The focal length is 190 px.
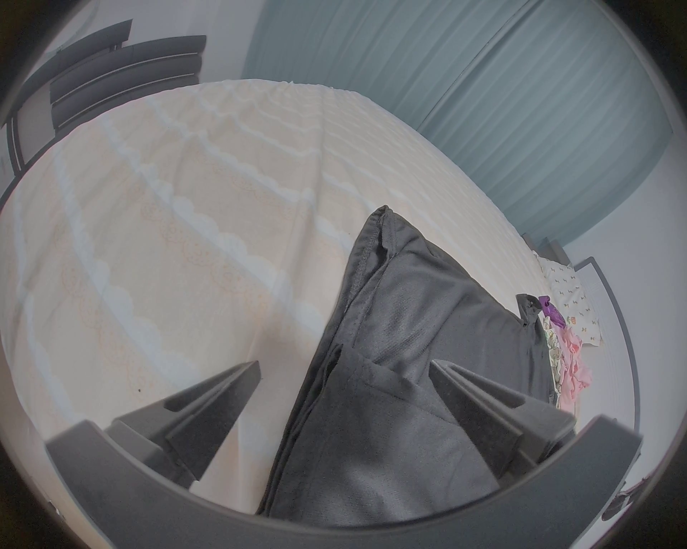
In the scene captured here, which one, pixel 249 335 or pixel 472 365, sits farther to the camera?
pixel 472 365

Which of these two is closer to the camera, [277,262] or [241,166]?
[277,262]

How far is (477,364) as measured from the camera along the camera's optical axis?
0.552 ft

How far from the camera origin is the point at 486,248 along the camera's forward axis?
1.207 ft

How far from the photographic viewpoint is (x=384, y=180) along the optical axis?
0.268 meters

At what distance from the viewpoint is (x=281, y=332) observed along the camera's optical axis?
10.4 cm

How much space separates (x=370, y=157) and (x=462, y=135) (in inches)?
50.00

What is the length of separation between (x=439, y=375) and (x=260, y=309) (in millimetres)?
106

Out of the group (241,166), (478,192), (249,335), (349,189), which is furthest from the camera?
(478,192)

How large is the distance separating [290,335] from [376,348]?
0.059 meters

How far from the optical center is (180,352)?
0.074 m

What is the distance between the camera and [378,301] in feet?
0.467

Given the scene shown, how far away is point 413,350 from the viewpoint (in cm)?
13.2

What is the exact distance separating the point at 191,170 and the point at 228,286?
127 mm

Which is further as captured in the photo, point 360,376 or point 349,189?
point 349,189

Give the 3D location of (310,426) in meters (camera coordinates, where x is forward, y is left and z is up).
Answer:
(0.081, 0.017, -0.080)

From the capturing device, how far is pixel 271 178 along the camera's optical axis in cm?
16.5

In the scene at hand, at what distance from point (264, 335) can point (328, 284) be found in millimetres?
57

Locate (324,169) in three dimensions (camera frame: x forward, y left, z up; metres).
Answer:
(0.211, 0.023, 0.130)

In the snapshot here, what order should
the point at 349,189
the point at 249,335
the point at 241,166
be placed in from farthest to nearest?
the point at 349,189 > the point at 241,166 > the point at 249,335

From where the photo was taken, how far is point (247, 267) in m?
0.114

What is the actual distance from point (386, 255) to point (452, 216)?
0.892ft

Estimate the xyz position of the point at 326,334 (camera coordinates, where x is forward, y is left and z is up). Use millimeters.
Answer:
(115, 10, -38)
